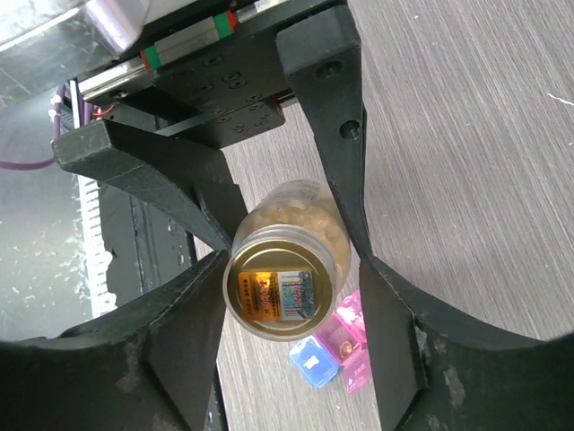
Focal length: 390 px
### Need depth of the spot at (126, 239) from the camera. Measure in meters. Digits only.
0.433

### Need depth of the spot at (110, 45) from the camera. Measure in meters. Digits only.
0.069

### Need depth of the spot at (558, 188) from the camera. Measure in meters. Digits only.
0.321

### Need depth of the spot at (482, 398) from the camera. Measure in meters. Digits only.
0.054

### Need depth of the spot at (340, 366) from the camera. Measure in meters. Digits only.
0.329

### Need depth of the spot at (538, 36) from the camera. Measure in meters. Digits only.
0.351

